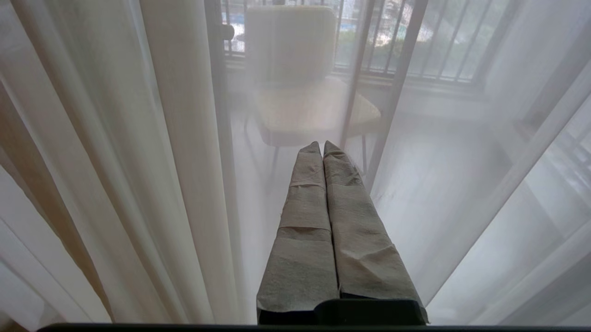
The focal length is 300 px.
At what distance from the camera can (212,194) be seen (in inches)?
19.23

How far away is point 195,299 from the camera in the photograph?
28.65 inches

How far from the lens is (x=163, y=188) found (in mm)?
498

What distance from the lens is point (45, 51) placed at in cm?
31.8

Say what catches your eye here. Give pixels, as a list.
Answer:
- pale chair (295, 68)
- cream drape (179, 139)

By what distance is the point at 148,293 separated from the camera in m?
0.63

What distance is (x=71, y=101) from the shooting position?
358 mm

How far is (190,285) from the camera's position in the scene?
0.69 metres
